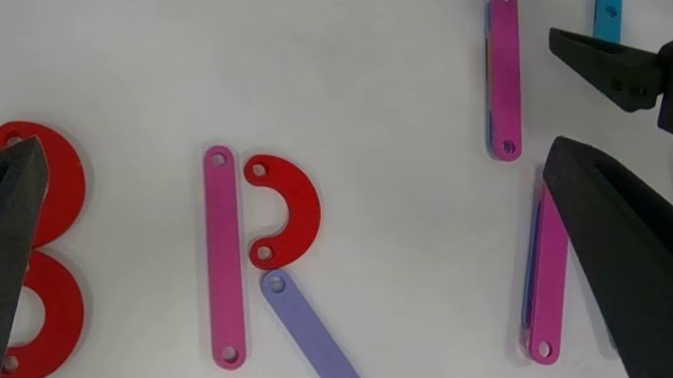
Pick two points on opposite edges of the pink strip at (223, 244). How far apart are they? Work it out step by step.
True size ≈ 13.0 cm
Edges: (219, 146), (230, 369)
Apparent size = √((230 − 219)² + (369 − 146)²) = 223 px
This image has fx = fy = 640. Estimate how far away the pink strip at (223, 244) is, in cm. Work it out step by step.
Distance = focal length × true size ÷ apparent size = 640 × 13.0 ÷ 223 = 37.3 cm
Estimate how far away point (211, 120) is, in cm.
39.3
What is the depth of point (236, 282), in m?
0.367
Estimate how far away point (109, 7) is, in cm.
39.9
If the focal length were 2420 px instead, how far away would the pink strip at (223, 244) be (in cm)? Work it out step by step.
Distance = focal length × true size ÷ apparent size = 2420 × 13.0 ÷ 223 = 141.1 cm
